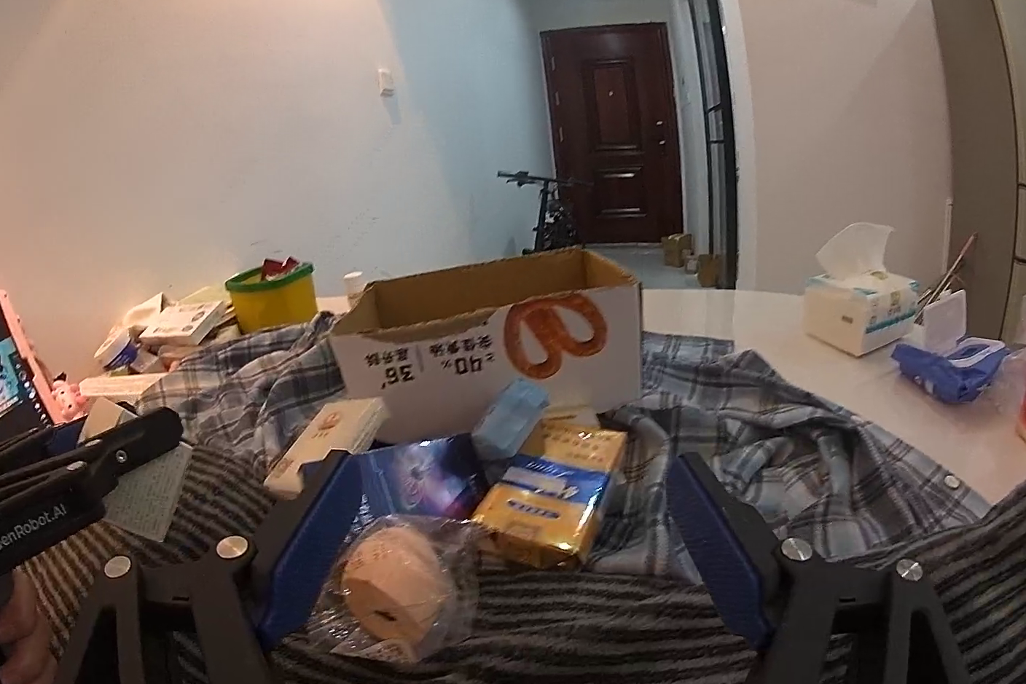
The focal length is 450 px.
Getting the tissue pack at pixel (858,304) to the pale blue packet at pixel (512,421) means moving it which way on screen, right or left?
left
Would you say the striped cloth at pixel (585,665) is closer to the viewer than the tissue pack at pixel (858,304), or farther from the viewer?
closer
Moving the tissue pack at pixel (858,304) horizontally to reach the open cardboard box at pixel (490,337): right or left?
left
